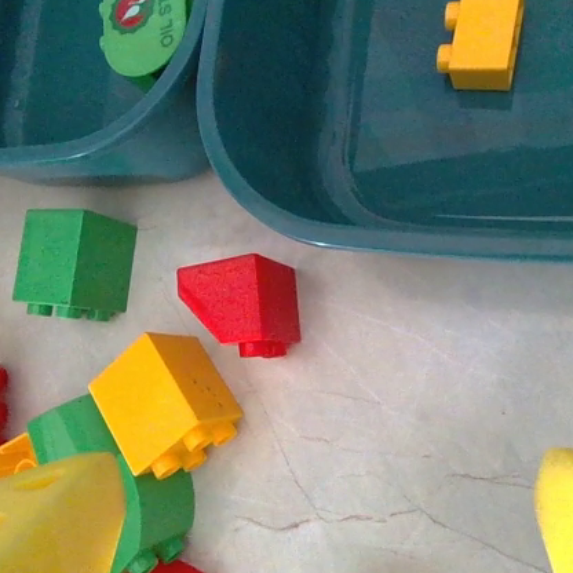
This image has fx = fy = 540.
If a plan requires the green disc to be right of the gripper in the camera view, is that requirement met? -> no
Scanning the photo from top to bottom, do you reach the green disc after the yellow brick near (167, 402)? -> no
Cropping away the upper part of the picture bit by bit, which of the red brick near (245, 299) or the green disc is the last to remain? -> the red brick
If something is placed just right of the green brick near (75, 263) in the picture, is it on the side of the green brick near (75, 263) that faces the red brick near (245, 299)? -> yes
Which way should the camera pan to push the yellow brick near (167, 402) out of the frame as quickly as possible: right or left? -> right
